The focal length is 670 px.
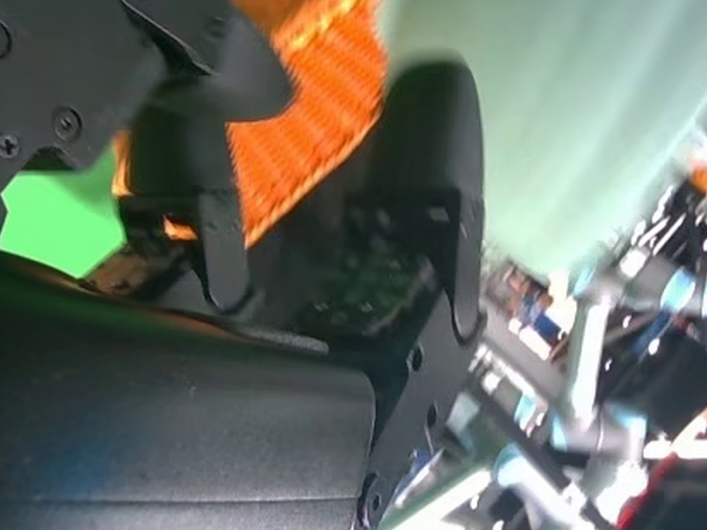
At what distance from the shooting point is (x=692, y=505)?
4.645 meters

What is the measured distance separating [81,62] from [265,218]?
0.426 meters

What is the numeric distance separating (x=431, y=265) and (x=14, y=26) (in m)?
0.068

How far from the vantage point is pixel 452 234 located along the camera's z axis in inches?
4.19

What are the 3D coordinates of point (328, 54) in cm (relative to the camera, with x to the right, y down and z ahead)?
(-1.9, -16.6, 51.5)

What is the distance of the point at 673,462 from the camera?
498.7 cm

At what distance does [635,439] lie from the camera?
1.501 m

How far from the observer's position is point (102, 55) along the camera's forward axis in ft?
0.236

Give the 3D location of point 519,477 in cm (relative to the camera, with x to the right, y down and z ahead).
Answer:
(34.1, 43.4, 137.8)

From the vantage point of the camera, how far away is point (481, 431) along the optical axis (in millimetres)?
1376

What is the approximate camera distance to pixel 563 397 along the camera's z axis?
1474mm

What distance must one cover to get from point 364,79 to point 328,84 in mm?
30

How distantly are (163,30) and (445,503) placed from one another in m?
1.347

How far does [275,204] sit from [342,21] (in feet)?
0.527

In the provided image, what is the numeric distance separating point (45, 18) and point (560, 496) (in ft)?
3.177

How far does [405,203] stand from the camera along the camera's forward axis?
0.108 metres

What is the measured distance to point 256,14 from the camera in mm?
340

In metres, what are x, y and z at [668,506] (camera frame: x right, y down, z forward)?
(2.305, 1.769, 4.838)
